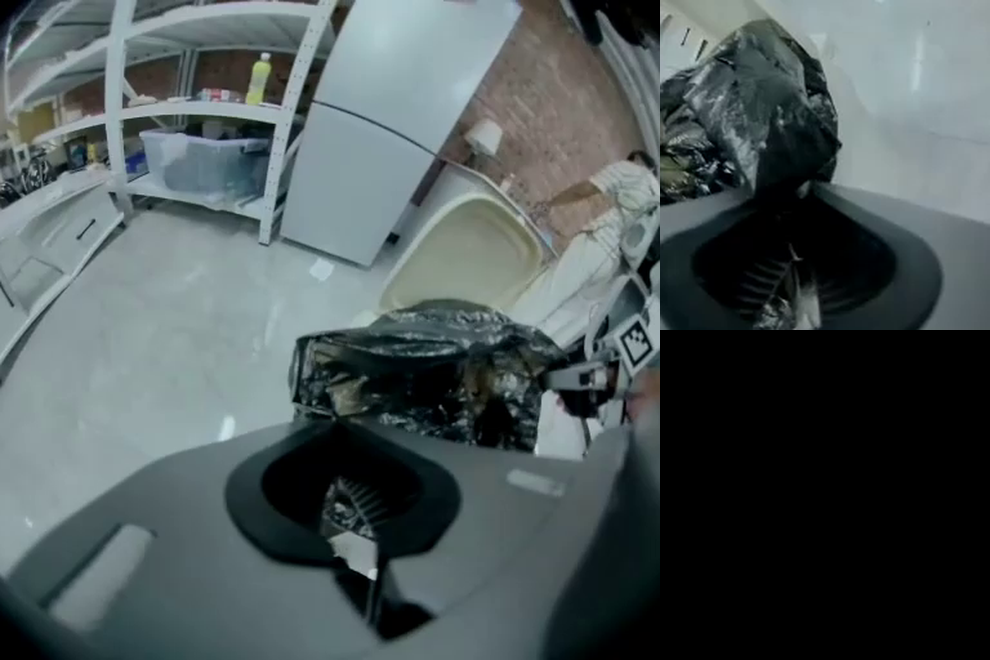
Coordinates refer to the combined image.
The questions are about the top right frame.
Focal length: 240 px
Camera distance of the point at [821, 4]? 35 inches
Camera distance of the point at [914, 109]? 25 inches
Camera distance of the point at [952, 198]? 22 inches
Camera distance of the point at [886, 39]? 27 inches
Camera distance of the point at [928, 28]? 25 inches
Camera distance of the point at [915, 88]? 25 inches
